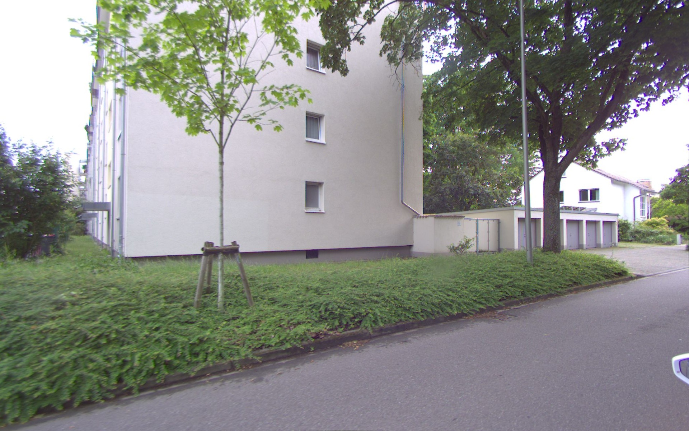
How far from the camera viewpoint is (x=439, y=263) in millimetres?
8371

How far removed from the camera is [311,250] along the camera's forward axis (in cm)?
1443

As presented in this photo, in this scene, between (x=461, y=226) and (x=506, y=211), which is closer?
(x=461, y=226)

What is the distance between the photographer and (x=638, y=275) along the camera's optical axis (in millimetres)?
10975

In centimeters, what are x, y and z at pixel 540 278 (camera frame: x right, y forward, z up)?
(460, 841, -139)

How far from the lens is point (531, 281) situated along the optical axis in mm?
8057

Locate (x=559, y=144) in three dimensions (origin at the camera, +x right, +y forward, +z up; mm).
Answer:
(7954, 13211, 2622)

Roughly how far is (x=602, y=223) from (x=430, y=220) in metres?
18.9

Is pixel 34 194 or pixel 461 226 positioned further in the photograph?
pixel 461 226

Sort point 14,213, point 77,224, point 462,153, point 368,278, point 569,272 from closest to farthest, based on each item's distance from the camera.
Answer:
point 368,278 < point 569,272 < point 14,213 < point 462,153 < point 77,224

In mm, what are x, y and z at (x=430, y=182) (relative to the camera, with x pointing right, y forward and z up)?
(8389, 35470, 3405)

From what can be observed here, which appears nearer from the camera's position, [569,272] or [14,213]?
[569,272]

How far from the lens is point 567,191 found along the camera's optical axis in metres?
40.3

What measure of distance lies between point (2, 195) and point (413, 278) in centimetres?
1149

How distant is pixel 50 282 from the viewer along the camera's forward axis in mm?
4544

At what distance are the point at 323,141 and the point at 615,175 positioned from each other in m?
39.7

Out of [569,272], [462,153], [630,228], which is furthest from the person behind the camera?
[630,228]

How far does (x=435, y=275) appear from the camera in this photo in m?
7.09

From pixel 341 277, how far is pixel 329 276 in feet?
0.75

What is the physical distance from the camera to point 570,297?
25.2 ft

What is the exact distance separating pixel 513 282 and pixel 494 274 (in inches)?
16.3

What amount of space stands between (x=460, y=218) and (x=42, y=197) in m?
16.5

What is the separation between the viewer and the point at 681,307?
21.4 feet
